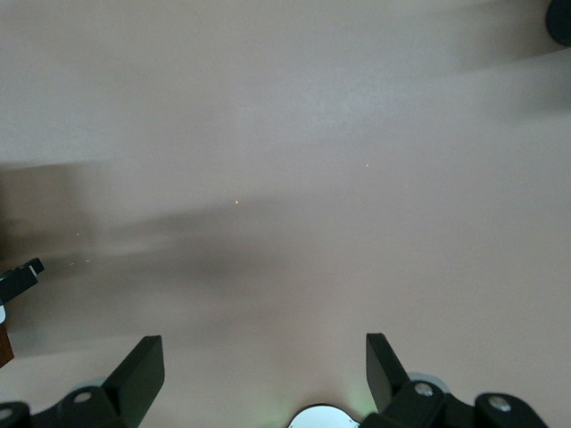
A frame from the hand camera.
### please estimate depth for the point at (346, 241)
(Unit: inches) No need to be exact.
Looks like 26 in.

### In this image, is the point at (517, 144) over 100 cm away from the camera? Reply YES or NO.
NO

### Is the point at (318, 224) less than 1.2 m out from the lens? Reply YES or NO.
YES

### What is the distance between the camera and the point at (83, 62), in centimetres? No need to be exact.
I'd say 59 cm.

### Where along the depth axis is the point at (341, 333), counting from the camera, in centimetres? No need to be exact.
The camera is 69 cm from the point at (341, 333).

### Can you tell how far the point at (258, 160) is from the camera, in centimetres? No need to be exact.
Looks like 62 cm.

